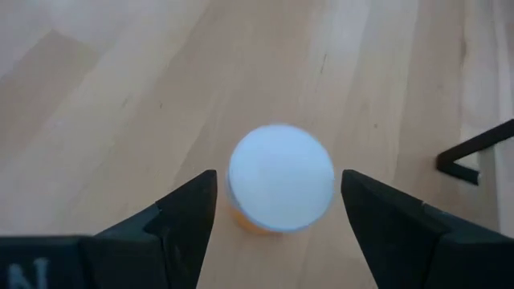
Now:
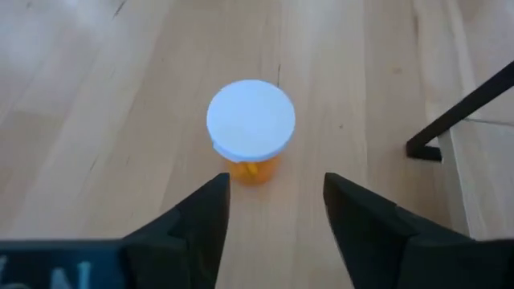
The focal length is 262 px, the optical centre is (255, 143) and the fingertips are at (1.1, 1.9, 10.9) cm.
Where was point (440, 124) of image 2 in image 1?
[470, 146]
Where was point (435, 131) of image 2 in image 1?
[463, 151]
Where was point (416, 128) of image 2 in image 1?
[447, 144]
